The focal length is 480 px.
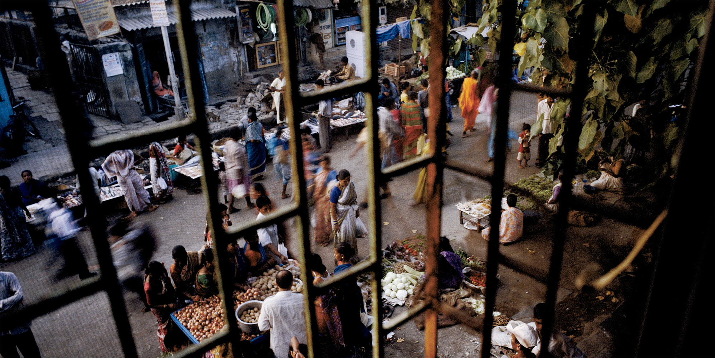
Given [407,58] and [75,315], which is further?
[407,58]

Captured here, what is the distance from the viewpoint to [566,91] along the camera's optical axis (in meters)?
1.44

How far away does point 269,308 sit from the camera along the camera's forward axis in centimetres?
437

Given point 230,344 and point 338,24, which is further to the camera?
point 338,24

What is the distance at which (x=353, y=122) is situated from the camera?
1181 cm

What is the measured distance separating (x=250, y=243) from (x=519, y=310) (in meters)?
3.55

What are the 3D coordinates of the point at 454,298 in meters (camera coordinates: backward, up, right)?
(-6.35, -1.56, 1.27)

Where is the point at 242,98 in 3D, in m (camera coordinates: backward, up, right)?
(-14.07, 2.33, -3.34)

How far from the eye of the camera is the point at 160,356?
5.56m

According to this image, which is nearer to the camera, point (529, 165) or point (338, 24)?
point (529, 165)

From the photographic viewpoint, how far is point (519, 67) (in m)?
2.23

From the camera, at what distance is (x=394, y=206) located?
29.1 feet

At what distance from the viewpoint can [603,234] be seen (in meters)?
7.84

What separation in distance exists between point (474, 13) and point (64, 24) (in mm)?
15174

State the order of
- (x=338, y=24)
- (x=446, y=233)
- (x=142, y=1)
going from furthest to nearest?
(x=338, y=24)
(x=142, y=1)
(x=446, y=233)

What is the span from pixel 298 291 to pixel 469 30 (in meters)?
11.5

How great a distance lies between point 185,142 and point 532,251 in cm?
703

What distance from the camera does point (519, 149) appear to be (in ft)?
33.2

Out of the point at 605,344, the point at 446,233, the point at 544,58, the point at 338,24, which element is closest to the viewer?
the point at 544,58

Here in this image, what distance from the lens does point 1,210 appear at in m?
7.19

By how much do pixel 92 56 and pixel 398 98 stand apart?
768 cm

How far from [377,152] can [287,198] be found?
25.6ft

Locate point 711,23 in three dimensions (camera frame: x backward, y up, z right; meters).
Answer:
(-1.26, 0.41, 0.92)
